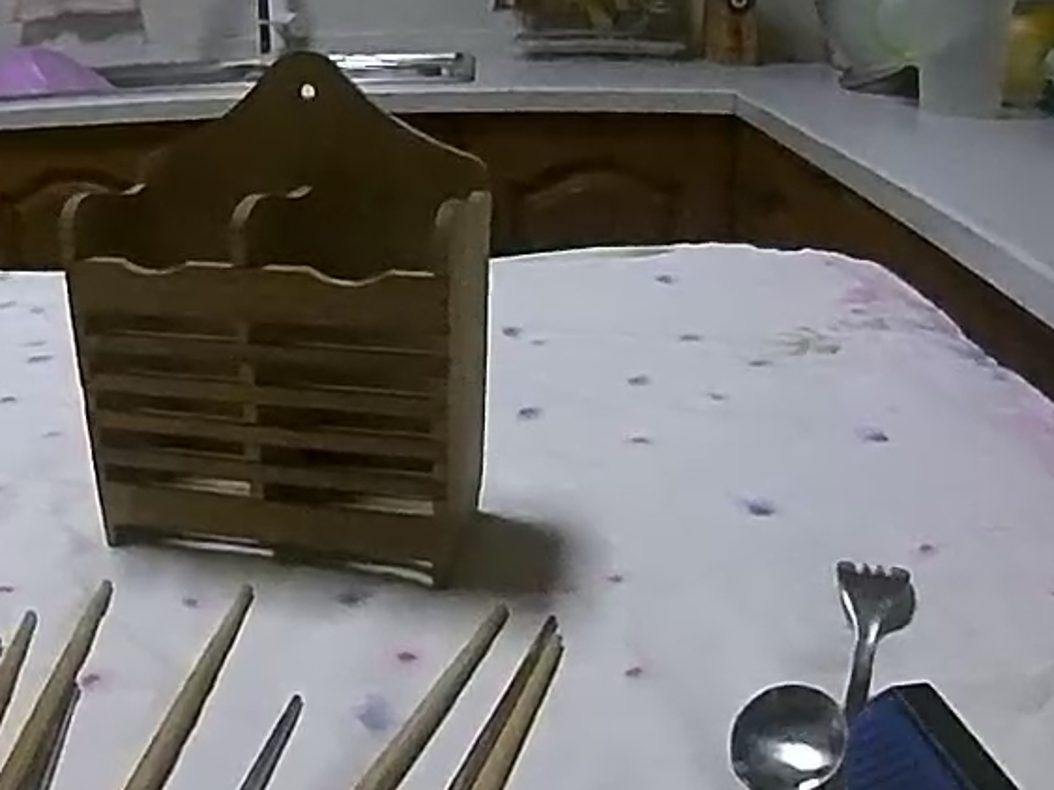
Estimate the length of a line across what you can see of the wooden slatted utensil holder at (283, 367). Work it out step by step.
Actual size ≈ 18.8 cm
Edge pixels: (266, 548), (281, 59)
Size in the image = √((281 - 266)² + (548 - 59)²) = 489 px
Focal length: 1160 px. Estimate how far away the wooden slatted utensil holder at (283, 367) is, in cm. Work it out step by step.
Depth = focal length · actual size / size in the image = 1160 · 18.8 / 489 = 44.6 cm
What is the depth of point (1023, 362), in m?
0.615
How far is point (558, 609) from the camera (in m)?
0.392
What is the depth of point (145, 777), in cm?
31.3
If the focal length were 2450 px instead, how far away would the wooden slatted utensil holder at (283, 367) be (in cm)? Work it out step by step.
Depth = focal length · actual size / size in the image = 2450 · 18.8 / 489 = 94.2 cm
